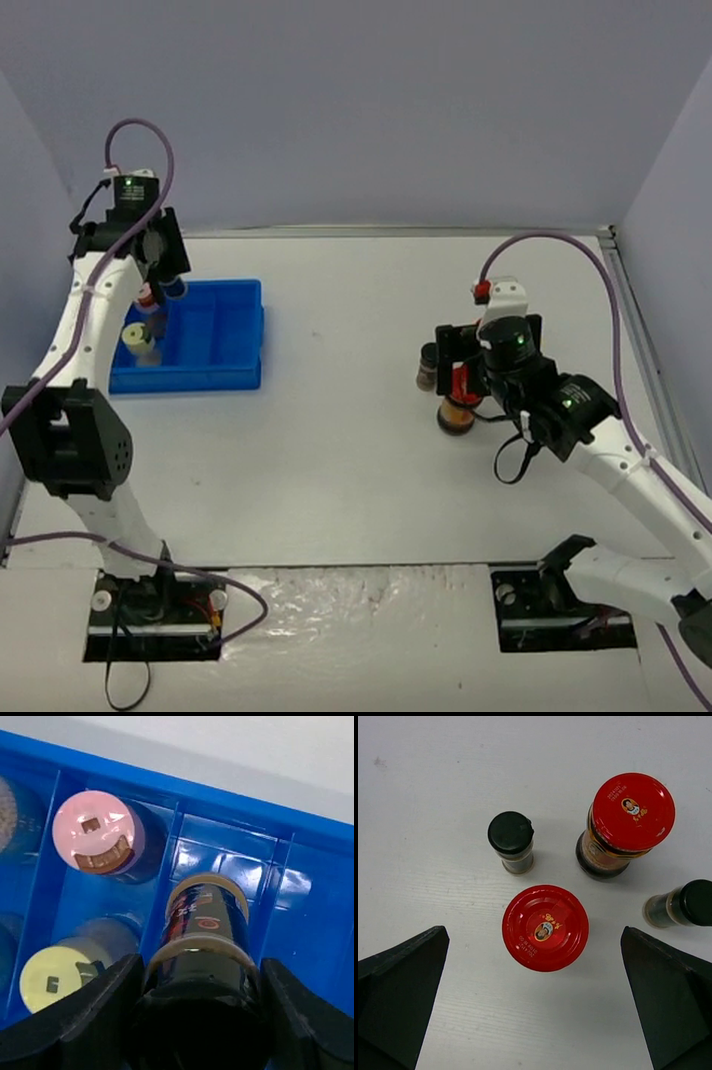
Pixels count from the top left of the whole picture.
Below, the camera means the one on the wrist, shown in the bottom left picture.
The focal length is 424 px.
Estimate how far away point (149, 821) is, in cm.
30.2
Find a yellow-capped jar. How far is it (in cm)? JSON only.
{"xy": [56, 978], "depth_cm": 24.2}
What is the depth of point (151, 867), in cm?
31.9
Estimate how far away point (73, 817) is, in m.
0.235
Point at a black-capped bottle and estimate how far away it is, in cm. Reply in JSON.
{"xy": [205, 919], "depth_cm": 14.9}
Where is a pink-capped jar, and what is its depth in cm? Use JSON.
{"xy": [98, 832], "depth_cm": 23.7}
